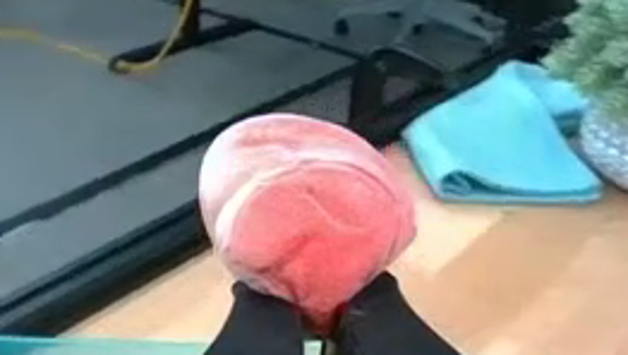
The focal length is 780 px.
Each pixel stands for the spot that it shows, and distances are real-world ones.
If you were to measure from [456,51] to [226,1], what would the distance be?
3.780 ft

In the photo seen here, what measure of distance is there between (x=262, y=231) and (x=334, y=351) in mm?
17

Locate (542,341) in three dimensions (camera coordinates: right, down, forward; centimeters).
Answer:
(10.6, 7.7, 37.4)

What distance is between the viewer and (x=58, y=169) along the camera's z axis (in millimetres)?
2188

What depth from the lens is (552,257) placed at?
1.433 feet

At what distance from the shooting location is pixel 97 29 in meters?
3.23

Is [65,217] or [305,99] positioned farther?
[305,99]

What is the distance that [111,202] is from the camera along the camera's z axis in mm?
2044

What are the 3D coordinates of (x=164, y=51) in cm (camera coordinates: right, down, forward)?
(-58.0, -48.3, 294.0)

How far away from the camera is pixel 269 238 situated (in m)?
0.10

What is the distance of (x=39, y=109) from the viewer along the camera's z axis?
8.279 ft

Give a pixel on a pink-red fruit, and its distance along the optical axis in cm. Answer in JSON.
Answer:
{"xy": [303, 214], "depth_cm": 9.7}

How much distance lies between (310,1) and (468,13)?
0.81 meters

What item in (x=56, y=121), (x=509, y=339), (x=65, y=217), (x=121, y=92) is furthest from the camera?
(x=121, y=92)

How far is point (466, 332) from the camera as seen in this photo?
0.37m

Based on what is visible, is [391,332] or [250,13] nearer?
[391,332]

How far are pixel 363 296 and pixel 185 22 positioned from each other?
3.04m

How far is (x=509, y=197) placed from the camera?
0.48 meters
